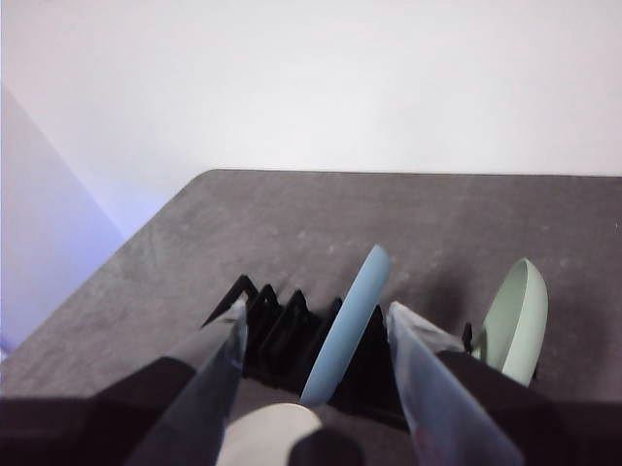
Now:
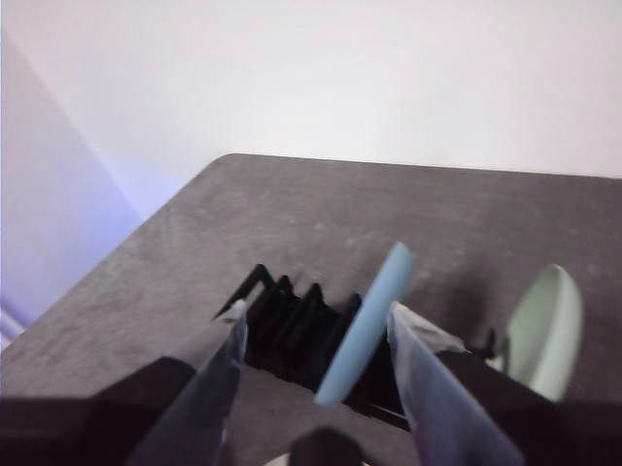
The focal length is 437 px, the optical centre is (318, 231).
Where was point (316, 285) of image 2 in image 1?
[299, 292]
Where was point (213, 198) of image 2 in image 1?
[196, 214]
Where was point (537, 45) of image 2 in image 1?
[499, 51]
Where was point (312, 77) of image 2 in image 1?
[288, 91]
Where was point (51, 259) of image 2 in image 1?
[34, 284]
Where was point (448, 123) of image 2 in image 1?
[421, 130]
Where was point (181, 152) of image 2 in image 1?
[162, 171]
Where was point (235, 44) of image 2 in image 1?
[211, 62]
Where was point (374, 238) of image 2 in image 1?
[355, 244]
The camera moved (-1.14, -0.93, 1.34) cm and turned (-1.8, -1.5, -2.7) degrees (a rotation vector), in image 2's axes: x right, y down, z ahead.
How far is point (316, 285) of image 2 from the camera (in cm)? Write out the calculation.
In image 1: (299, 292)
Lens distortion: small
Corrected for the turn = (299, 292) rotated by (1.8, 1.5, 2.7) degrees = (308, 277)
Parallax in x = 308 - 316 = -8 px, too small to triangulate
Depth by eye: about 58.1 cm
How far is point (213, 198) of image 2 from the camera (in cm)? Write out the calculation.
In image 1: (196, 214)
Lens distortion: small
Corrected for the turn = (196, 214) rotated by (1.8, 1.5, 2.7) degrees = (209, 195)
Parallax in x = 209 - 213 = -4 px, too small to triangulate
Depth by eye: about 97.2 cm
